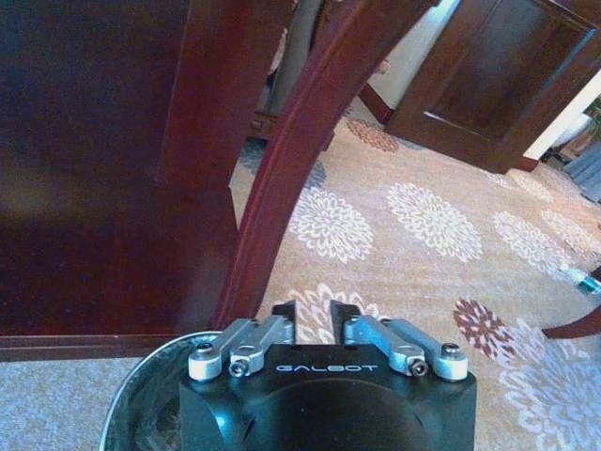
What's the camera's distance to the point at 458,113? Roughly is fine. Tell me briefly.
=> From where the picture was taken, the point at 458,113 is about 1.8 meters away.
Could you tell me how far apart the point at 458,113 and the point at 489,129 really are? Roughly is fine. Tell me briefly.
=> The estimated distance from the point at 489,129 to the point at 458,113 is 0.2 meters.
Please tell me the depth of the point at 489,129 as seen from the camera. Roughly is fine. Tell me briefly.
=> Relative to the camera, the point at 489,129 sits at a depth of 1.9 meters.
